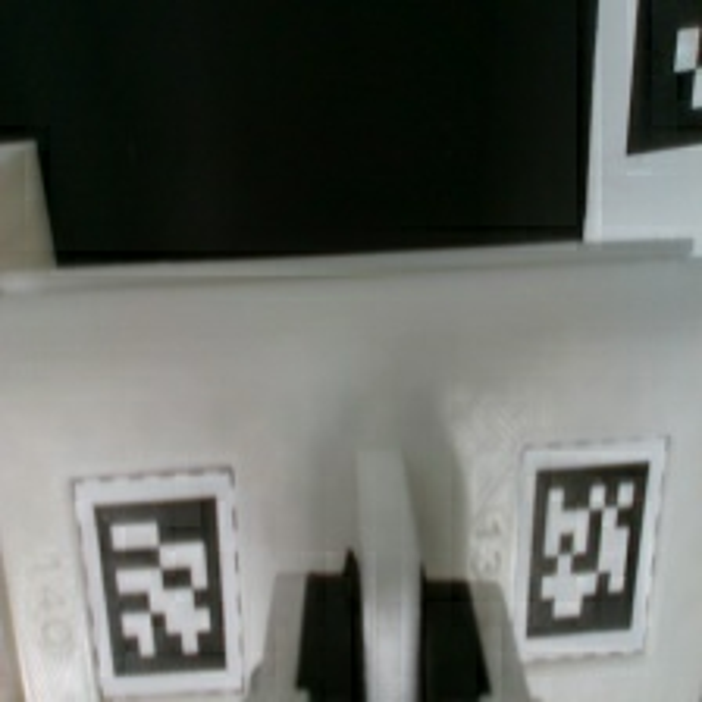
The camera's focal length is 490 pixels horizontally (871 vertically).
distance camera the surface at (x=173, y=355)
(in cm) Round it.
It's roughly 8 cm from the lens.
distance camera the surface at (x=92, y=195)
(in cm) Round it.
It's roughly 13 cm from the lens.
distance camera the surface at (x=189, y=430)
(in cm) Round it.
It's roughly 8 cm from the lens.
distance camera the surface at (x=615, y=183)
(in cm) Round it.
It's roughly 14 cm from the lens.
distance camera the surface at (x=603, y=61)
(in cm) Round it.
It's roughly 14 cm from the lens.
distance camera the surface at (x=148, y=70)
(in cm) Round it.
It's roughly 13 cm from the lens.
